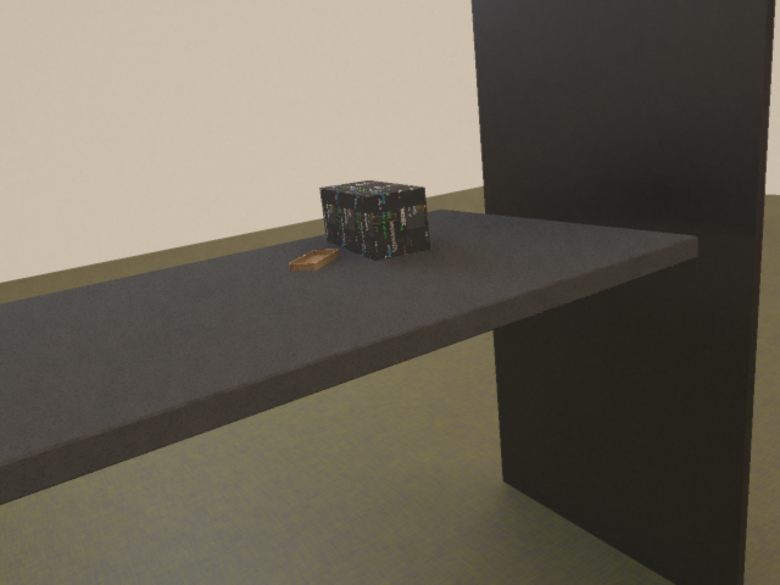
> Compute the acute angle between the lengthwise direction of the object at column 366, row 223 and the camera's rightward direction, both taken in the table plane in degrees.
65
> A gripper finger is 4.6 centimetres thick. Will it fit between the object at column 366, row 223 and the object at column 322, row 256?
No.
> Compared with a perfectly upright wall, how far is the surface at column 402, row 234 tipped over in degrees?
0
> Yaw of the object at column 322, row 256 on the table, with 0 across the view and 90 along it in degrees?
71
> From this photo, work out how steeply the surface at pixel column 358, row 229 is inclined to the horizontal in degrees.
90
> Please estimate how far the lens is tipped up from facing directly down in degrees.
74
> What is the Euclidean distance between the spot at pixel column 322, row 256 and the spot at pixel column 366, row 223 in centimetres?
9.8
